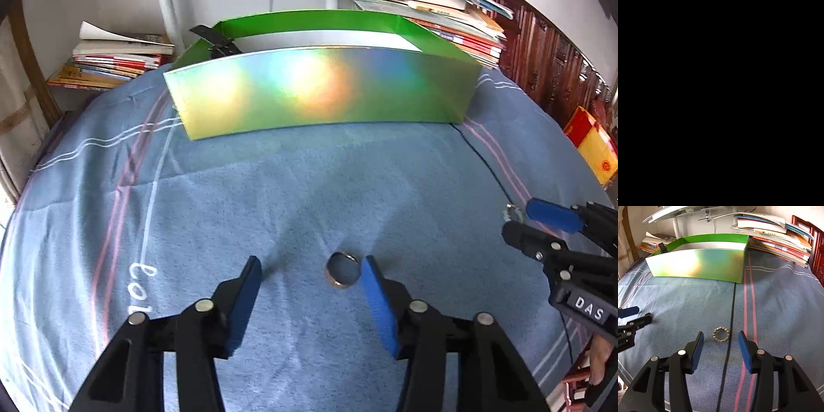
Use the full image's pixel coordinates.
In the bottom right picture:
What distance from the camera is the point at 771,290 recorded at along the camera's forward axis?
0.568ft

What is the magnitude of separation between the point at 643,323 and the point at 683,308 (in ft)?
0.26

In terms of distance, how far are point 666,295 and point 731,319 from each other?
14.7cm

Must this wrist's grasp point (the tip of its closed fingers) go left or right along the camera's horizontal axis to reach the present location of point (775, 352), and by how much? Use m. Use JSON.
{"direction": "right", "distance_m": 0.071}

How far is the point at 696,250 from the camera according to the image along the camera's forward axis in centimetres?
15.6

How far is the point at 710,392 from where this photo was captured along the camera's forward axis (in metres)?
0.08

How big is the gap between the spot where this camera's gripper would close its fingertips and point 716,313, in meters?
0.04

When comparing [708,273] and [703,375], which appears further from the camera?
[708,273]

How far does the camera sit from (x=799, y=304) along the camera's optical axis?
15.3cm

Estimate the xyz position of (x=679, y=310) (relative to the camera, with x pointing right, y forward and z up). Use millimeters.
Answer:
(-73, 161, -3)

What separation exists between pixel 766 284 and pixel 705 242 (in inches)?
11.45

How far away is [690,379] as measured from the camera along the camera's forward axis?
9.2 centimetres

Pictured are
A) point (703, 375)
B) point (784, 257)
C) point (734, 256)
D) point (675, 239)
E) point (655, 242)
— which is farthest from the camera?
point (675, 239)

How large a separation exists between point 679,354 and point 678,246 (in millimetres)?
402

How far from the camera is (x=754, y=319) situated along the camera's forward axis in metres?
0.14

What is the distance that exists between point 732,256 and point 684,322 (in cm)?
13.7

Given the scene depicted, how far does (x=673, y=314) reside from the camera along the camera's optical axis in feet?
0.52

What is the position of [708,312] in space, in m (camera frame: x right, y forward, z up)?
(-0.020, 0.155, -0.006)

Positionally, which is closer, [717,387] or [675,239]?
[717,387]

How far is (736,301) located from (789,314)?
0.10m

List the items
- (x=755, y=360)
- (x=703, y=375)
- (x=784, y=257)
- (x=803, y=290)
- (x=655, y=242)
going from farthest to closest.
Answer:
(x=655, y=242) → (x=784, y=257) → (x=803, y=290) → (x=703, y=375) → (x=755, y=360)

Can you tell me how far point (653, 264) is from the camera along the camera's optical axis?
0.21 metres

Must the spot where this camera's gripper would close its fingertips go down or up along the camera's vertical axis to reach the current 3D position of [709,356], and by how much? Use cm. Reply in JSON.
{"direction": "down", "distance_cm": 2.3}

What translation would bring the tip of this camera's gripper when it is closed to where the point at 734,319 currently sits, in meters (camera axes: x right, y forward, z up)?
(0.019, 0.016, 0.021)

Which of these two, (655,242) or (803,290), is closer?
(803,290)

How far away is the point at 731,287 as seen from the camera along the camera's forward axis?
0.619 ft

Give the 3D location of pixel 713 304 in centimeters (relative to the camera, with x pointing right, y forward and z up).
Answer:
(-1.4, 16.5, 0.7)
